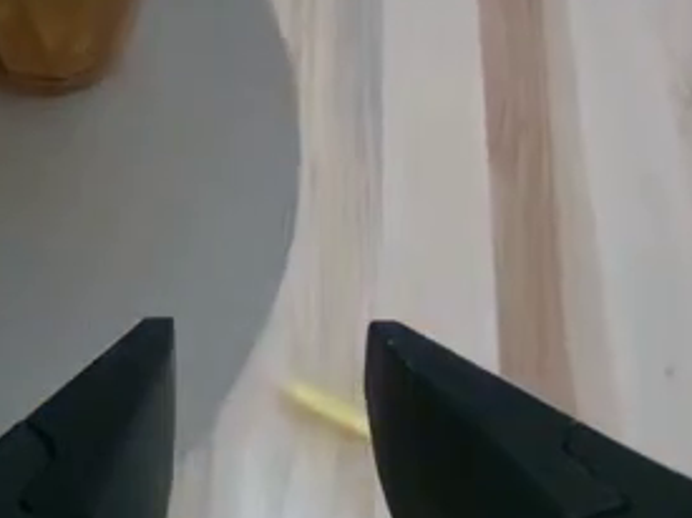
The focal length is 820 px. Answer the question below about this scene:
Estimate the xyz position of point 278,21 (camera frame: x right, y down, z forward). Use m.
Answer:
(-0.030, -0.102, 0.348)

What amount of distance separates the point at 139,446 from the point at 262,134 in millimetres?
256

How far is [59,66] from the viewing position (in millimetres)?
288

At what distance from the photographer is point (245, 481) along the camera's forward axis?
26.9cm

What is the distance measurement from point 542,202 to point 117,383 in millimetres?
295

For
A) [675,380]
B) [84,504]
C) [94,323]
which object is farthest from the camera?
[675,380]

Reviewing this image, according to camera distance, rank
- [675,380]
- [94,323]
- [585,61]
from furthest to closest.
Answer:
[585,61] > [675,380] > [94,323]

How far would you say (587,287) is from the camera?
1.135 feet

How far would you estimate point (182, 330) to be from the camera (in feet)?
0.917

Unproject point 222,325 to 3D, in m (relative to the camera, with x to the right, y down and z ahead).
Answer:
(-0.044, 0.023, 0.286)

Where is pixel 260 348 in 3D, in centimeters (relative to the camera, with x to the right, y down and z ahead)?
(-3.1, 3.1, 28.9)

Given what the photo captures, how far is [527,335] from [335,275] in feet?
0.249

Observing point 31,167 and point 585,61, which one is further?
point 585,61

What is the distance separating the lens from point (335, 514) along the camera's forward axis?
0.275 meters

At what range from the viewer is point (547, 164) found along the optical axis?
1.200ft

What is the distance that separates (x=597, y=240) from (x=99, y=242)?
0.202 m

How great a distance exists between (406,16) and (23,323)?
220 mm

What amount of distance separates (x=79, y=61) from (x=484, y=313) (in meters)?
0.179

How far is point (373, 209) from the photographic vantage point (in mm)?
328

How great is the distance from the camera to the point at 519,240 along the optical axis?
0.345 metres

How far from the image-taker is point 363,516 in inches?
10.95

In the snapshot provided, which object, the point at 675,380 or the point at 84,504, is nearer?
the point at 84,504

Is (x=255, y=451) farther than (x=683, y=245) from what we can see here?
No
